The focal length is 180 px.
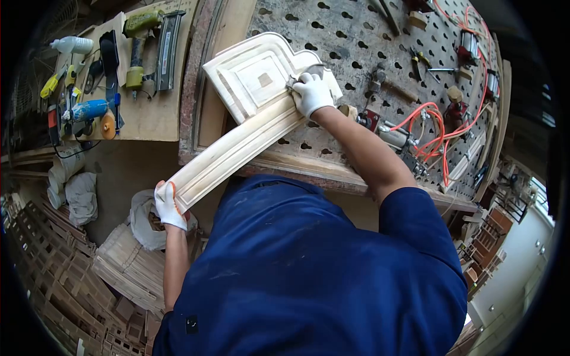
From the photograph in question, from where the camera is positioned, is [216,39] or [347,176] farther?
[347,176]

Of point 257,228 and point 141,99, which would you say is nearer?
point 257,228

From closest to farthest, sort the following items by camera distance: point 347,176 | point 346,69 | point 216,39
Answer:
point 216,39, point 346,69, point 347,176

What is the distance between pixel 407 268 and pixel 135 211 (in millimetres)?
1621

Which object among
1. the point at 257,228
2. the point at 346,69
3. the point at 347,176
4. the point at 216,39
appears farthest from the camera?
the point at 347,176

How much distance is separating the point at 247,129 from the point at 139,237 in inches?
51.17

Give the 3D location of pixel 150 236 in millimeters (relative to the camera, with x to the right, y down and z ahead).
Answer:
(-987, 479, 1085)

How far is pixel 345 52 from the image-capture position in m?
0.50

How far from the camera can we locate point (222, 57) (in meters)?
0.38

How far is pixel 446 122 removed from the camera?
0.62 metres

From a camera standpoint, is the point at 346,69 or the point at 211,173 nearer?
the point at 211,173

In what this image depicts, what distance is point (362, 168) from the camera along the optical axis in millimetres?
344

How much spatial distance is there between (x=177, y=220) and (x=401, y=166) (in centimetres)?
49.5

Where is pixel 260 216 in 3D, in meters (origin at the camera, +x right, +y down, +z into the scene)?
(-0.032, 0.071, 0.301)

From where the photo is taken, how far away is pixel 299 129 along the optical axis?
2.102 ft

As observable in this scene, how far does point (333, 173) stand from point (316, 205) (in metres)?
0.33

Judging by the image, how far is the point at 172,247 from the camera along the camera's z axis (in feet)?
1.19

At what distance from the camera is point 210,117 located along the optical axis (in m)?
0.52

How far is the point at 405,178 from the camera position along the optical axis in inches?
10.45

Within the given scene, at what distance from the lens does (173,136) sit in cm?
48.3

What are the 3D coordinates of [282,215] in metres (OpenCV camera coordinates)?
(0.004, 0.069, 0.301)

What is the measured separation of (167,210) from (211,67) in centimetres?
37.0

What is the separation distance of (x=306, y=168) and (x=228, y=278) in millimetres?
476
